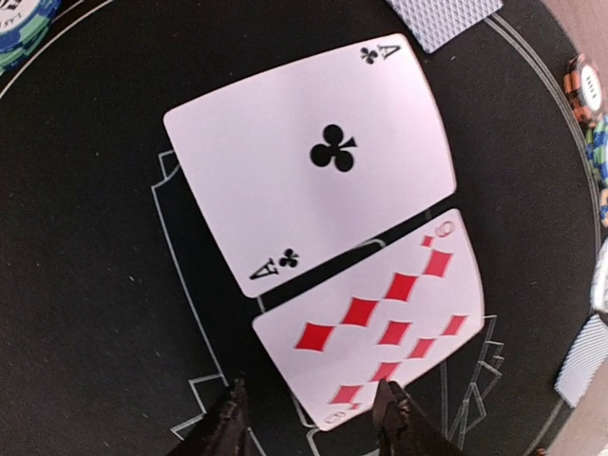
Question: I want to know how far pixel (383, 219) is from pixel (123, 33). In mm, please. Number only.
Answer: 103

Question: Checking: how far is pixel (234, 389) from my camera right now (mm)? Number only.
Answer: 86

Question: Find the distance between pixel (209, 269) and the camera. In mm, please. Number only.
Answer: 93

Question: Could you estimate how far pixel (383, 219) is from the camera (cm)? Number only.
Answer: 10.5

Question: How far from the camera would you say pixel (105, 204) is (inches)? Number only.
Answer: 3.2

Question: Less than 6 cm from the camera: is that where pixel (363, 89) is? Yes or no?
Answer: no

